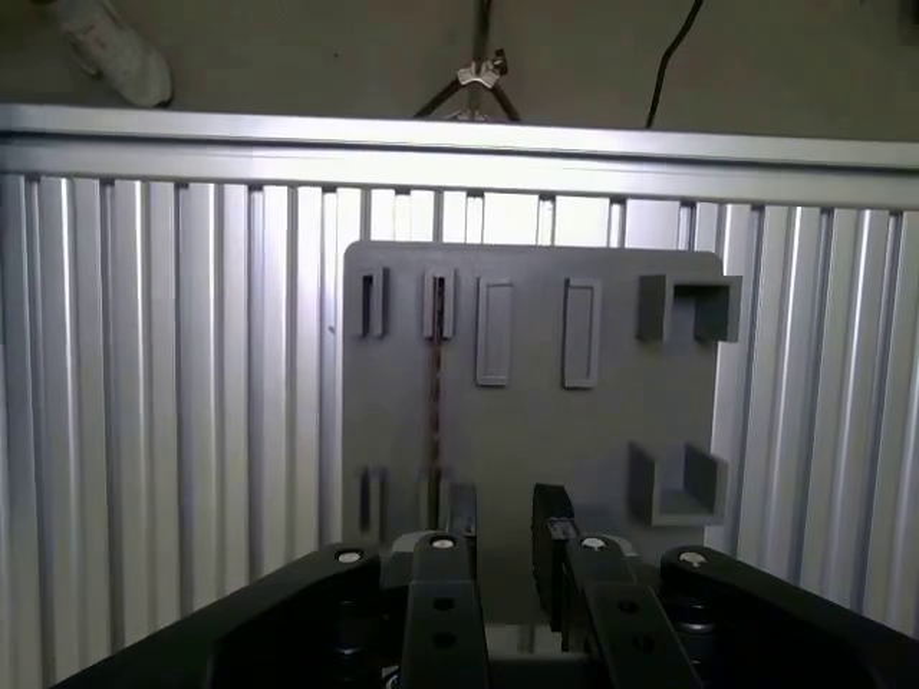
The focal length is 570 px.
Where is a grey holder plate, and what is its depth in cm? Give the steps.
Pixel: (582, 350)
Edge pixels: (343, 429), (709, 440)
Span in pixels = sqrt((709 - 343)^2 + (440 - 429)^2) = 366 px
Actual span ≈ 20.5 cm
Depth = focal length * actual span / span in pixels = 570 * 20.5 / 366 = 31.9 cm
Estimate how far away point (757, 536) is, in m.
0.331
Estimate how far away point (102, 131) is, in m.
0.298
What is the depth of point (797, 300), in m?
0.319
